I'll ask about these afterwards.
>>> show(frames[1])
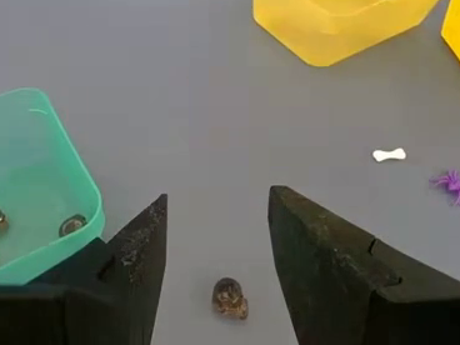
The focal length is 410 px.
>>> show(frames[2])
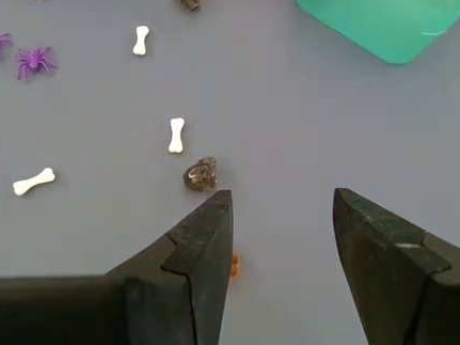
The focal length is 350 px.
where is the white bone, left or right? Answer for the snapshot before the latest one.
Right
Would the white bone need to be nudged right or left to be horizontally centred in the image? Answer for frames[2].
Right
